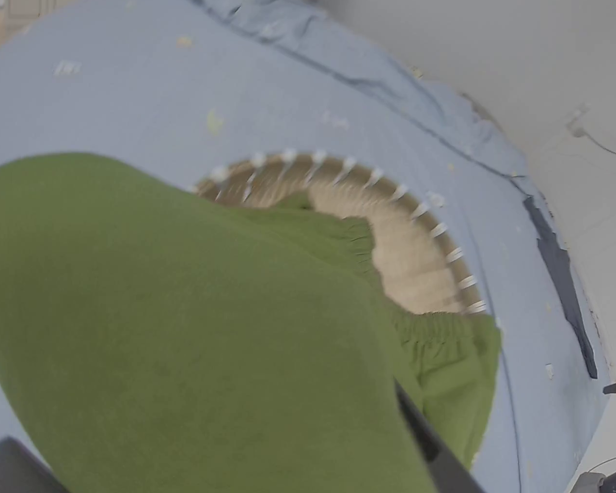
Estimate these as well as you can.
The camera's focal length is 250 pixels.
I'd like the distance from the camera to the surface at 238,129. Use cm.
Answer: 29.0
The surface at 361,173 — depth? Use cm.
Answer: 21.3
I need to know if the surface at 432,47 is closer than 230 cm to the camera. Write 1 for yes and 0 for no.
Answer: 1
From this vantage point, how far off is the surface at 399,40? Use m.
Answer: 1.158
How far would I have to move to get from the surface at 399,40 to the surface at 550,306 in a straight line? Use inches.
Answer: 62.2
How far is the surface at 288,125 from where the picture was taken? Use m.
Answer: 0.333
